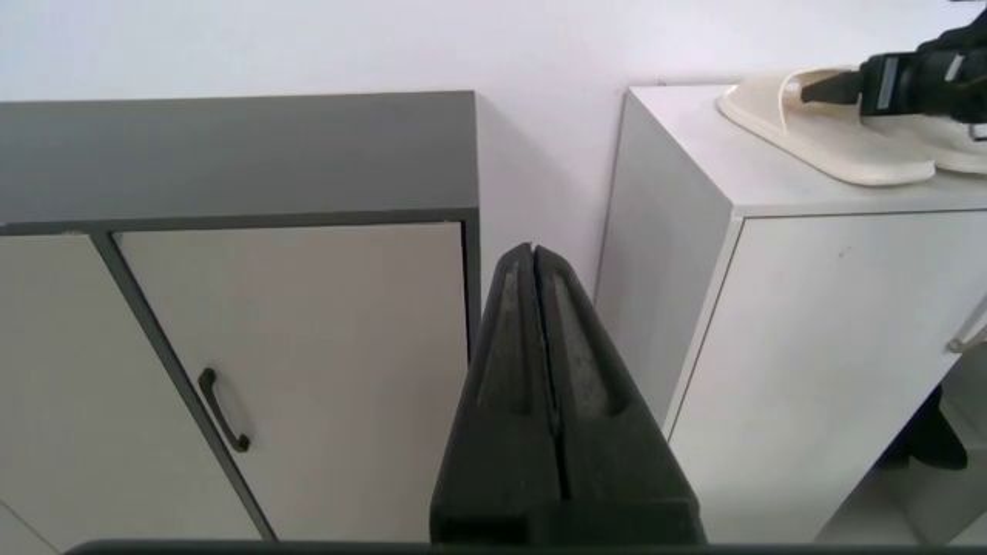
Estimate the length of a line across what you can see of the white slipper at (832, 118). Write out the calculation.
Physical size ≈ 17.1 cm
Edge pixels: (756, 76), (933, 174)
Size in the image = √((933 - 756)² + (174 - 76)²) = 202 px
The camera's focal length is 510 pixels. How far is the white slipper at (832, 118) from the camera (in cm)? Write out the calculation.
Distance from the camera = focal length × physical size / size in the image = 510 × 17.1 / 202 = 43.2 cm
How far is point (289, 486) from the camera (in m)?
0.556
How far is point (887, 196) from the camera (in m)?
0.368
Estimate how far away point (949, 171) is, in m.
0.405
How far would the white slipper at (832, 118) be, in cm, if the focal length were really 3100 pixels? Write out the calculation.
Distance from the camera = focal length × physical size / size in the image = 3100 × 17.1 / 202 = 262.4 cm
